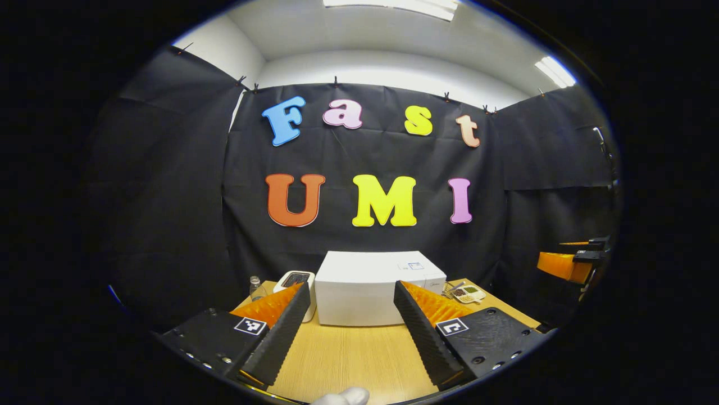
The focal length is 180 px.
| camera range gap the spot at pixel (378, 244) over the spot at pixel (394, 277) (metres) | 0.448 |
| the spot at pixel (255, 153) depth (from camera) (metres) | 0.799 |
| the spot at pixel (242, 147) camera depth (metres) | 0.764 |
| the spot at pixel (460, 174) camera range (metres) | 0.932 |
